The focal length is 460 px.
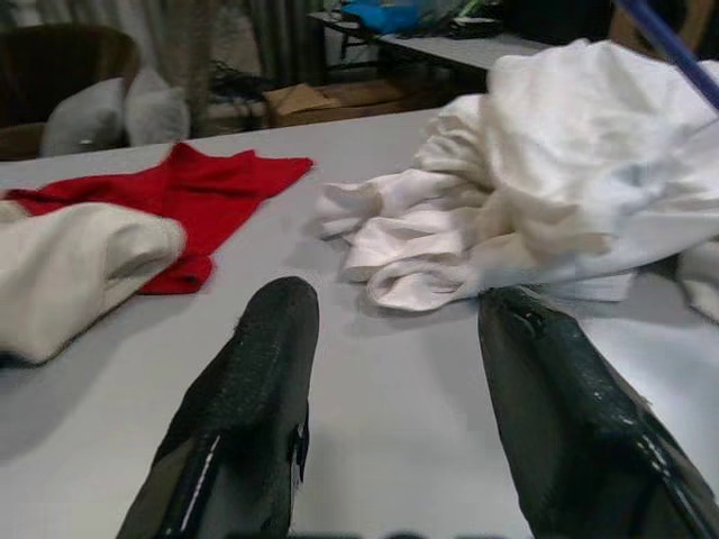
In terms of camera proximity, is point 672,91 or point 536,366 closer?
point 536,366

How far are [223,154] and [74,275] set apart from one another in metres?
0.29

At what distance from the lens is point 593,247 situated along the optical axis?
0.22 m

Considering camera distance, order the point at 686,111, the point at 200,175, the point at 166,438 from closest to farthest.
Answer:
the point at 166,438 < the point at 686,111 < the point at 200,175

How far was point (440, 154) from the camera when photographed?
0.36 metres

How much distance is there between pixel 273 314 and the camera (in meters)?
0.08

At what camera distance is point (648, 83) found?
298 millimetres

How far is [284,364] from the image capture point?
68 millimetres

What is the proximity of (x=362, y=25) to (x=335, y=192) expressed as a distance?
1.15 metres

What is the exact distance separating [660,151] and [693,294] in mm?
98

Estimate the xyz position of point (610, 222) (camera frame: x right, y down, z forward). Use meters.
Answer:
(0.117, -0.022, 0.213)

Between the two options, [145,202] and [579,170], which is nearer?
[579,170]

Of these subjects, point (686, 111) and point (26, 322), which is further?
point (686, 111)

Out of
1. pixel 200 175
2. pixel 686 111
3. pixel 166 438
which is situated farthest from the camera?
pixel 200 175

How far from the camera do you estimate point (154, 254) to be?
290mm

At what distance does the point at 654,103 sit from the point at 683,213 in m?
0.07

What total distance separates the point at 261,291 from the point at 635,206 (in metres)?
0.22

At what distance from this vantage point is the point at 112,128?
1078mm

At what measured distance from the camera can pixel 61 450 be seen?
208mm

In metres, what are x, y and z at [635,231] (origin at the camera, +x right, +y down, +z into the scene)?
(0.166, -0.023, 0.274)

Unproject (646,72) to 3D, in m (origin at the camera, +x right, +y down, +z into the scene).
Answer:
(0.195, -0.135, 0.308)

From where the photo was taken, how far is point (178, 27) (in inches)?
43.90

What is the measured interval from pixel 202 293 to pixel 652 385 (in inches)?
10.66
